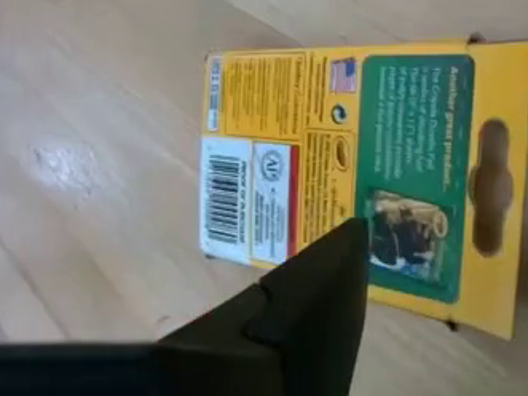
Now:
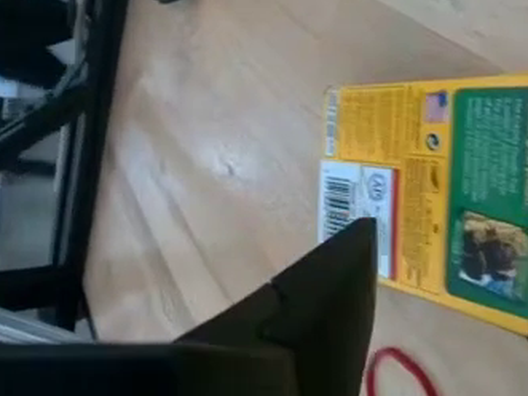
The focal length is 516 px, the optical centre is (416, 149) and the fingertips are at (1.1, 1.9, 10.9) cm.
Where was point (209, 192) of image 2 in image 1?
[16, 184]
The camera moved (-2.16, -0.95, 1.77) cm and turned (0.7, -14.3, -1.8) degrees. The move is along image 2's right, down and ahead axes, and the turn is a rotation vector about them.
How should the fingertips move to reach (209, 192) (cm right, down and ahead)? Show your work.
Match in image 1: (16, 184)
Lens distortion: small, but the parallax is too slight for a reliable depth
Depth by eye ≈ 31.6 cm
Right of the camera = (x - centre x) * depth / focal length = (209 - 416) * 31.6 / 516 = -12.7 cm
Down from the camera = (y - centre y) * depth / focal length = (192 - 149) * 31.6 / 516 = 2.6 cm
From the fingertips = (right, down, depth) - fingertips = (-12.7, 2.6, 31.6) - (1.1, 1.9, 10.9) = (-13.8, 0.7, 20.7) cm
Is that point where the fingertips would close? no
